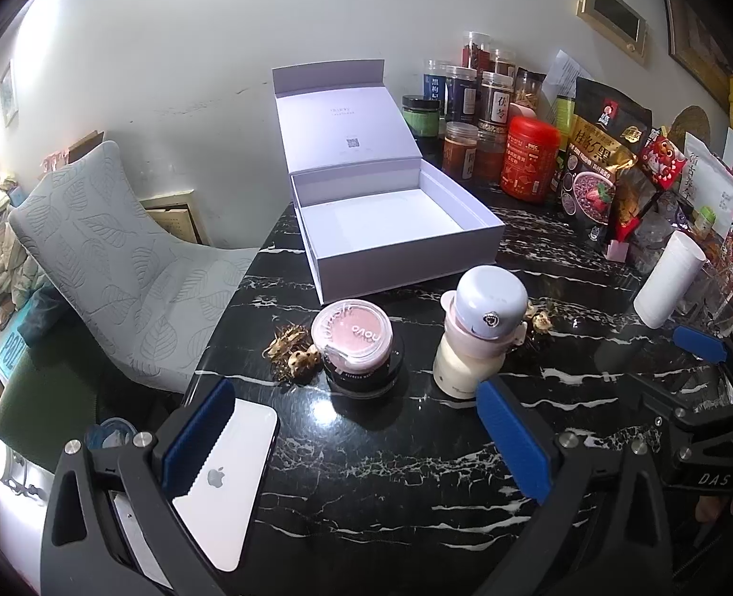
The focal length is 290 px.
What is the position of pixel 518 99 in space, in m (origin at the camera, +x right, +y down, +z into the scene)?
(0.327, -0.417, 0.450)

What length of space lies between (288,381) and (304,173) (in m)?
0.317

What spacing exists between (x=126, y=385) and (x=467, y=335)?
101.2 cm

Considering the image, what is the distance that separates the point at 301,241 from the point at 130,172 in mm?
887

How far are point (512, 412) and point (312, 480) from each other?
16.5 centimetres

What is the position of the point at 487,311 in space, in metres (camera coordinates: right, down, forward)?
(0.073, 0.008, 0.166)

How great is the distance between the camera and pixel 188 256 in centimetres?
79.5

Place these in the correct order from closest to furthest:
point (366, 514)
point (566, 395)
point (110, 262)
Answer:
1. point (366, 514)
2. point (566, 395)
3. point (110, 262)

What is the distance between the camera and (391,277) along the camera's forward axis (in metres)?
0.309

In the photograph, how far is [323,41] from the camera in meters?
0.454

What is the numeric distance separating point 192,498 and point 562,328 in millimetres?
397

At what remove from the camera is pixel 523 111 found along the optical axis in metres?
0.441

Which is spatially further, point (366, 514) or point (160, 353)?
point (160, 353)

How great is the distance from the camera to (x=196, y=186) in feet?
2.470

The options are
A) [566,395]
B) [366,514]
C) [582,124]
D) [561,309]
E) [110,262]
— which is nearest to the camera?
[366,514]

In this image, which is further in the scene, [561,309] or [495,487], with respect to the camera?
[561,309]

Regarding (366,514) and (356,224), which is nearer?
(366,514)

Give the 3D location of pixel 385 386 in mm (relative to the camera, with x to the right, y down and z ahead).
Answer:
(15, 71, 227)

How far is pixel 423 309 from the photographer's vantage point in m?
0.302

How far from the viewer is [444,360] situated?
0.694ft

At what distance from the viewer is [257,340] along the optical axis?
27.4 cm

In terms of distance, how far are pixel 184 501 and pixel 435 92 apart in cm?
72.8

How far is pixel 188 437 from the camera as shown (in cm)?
6.8
